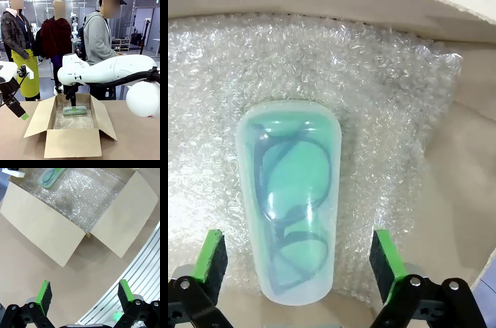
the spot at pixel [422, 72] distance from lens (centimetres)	15.1
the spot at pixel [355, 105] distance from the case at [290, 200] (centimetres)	7.4
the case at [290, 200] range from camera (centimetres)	16.4
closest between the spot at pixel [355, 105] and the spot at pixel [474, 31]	spot at pixel [474, 31]
